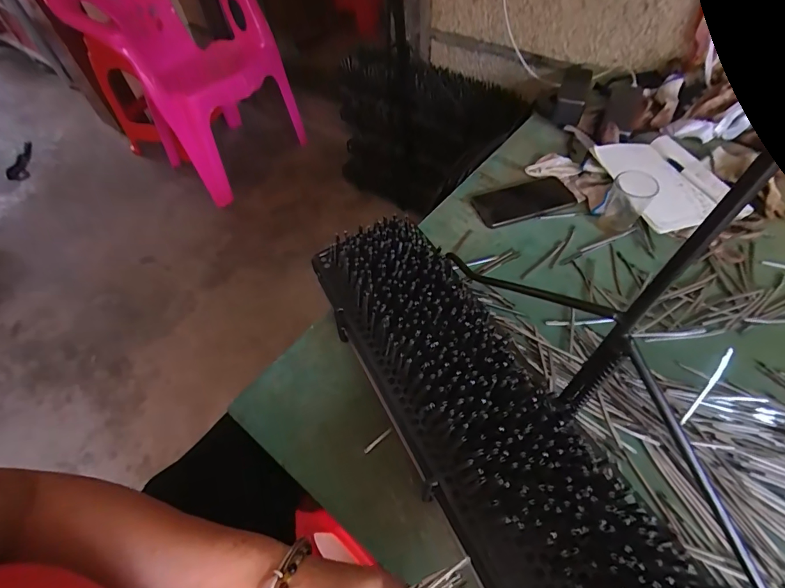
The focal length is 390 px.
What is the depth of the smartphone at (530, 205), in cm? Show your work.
Edges: (477, 214), (569, 190)
True span parallel to the image plane ≈ 15.9 cm
Span in the image = √((569 − 477)² + (214 − 190)²) = 95 px
Distance from the camera = focal length × true span ÷ span in the image = 390 × 15.9 ÷ 95 = 65.3 cm
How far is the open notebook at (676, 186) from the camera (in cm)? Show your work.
Edges: (595, 145), (693, 227)
True span parallel to the image plane ≈ 20.8 cm
Span in the image = √((693 − 595)² + (227 − 145)²) = 128 px
Distance from the camera = focal length × true span ÷ span in the image = 390 × 20.8 ÷ 128 = 63.4 cm
